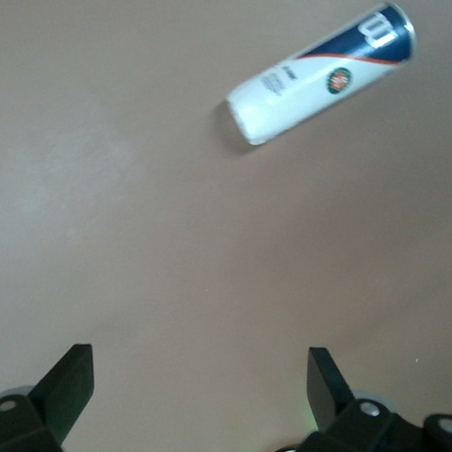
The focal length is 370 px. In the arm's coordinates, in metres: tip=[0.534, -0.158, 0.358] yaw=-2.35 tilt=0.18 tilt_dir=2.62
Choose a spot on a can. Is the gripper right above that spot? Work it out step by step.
Can: at (335, 68)
Where the gripper would land: (204, 208)
Error right in the picture ~ 0.154 m
Error up in the picture ~ 0.170 m
Picture right, in the arm's axes = (cos(yaw), sin(yaw)) = (cos(-2.35), sin(-2.35)) = (-0.703, -0.711)
Picture up, in the arm's axes = (-sin(yaw), cos(yaw)) = (0.711, -0.703)
Move = error right * picture right + error up * picture up = 0.154 * (-0.703, -0.711) + 0.170 * (0.711, -0.703) = (0.013, -0.229) m
Target = tip + move = (0.534, -0.158) + (0.013, -0.229) = (0.547, -0.387) m
Length of the move = sqrt(0.013**2 + (-0.229)**2) = 0.229 m
Lined up (within 0.02 m)? 0.229 >= 0.02, so no
